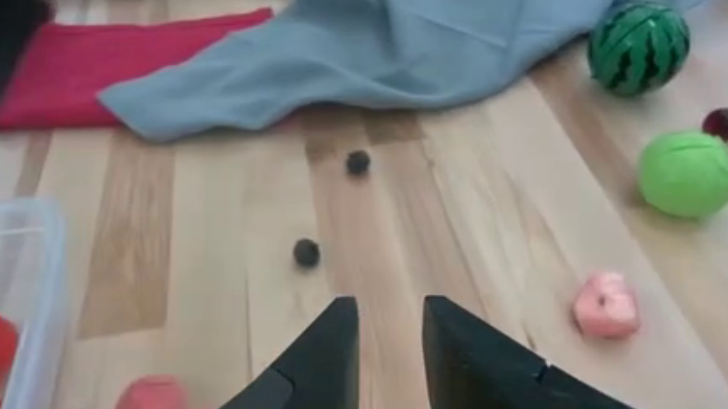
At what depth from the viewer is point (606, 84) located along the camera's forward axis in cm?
38.7

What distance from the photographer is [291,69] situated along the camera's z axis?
15.34 inches

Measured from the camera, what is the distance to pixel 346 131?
379mm

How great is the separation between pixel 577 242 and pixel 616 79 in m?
0.135

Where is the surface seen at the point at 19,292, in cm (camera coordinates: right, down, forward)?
(-19.1, 4.9, 29.0)

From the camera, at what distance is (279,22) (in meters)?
0.447

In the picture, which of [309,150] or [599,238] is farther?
[309,150]

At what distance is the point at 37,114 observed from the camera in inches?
15.02

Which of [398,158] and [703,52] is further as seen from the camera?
[703,52]

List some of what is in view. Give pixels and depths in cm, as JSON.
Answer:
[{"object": "dark green striped melon ball", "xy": [639, 46], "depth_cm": 36.0}, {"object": "bright green ball", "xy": [688, 173], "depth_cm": 30.3}]

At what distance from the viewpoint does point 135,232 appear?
0.319 metres

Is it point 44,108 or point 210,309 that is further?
point 44,108

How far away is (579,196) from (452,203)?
3.05 inches

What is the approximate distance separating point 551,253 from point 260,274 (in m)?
0.162

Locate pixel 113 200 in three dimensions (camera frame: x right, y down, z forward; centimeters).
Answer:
(-15.9, -0.3, 33.8)

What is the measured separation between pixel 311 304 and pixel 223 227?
7.7 centimetres

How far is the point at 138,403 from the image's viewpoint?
226 millimetres

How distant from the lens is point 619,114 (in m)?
0.388
